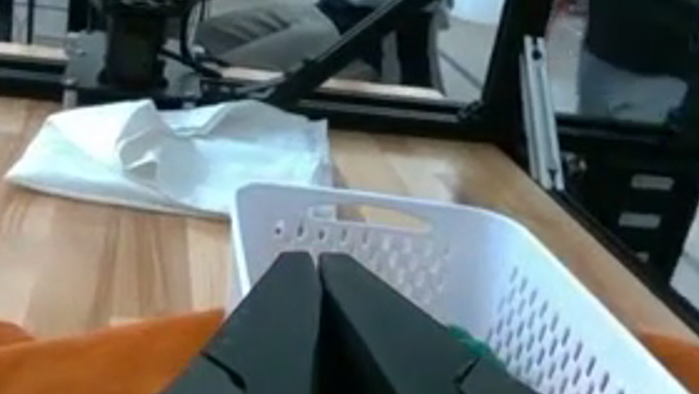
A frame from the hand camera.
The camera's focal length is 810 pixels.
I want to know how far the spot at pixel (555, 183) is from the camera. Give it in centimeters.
74.6 centimeters from the camera.

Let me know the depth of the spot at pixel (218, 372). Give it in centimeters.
About 7.1 centimeters.

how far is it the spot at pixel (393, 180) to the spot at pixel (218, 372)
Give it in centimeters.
Around 62.1 centimeters, point to point.

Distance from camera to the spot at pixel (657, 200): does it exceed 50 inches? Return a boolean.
False

